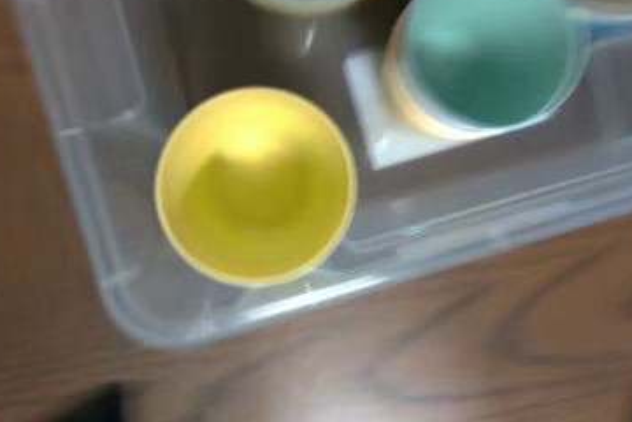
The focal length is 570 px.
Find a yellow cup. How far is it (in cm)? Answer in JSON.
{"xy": [257, 171], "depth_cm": 24.8}
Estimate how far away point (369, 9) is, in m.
0.348
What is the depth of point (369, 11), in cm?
34.8
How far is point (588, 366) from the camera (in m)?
0.387
